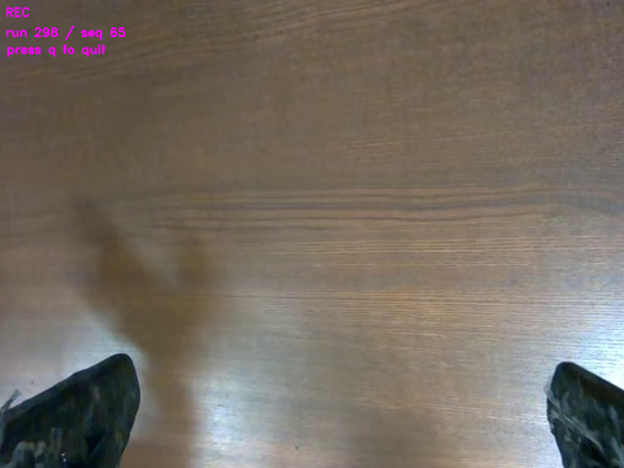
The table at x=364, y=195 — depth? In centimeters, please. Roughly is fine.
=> 38 centimeters
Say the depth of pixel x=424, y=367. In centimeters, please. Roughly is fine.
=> 38 centimeters
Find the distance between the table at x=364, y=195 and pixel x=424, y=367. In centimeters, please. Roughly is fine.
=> 17 centimeters
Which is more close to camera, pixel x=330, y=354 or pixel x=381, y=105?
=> pixel x=381, y=105
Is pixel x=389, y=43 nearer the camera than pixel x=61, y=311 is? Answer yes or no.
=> yes
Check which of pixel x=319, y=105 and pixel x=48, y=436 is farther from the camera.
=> pixel x=319, y=105
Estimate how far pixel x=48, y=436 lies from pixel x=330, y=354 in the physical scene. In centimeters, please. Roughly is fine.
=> 36 centimeters
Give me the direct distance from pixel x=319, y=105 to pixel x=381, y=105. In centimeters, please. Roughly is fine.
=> 6 centimeters
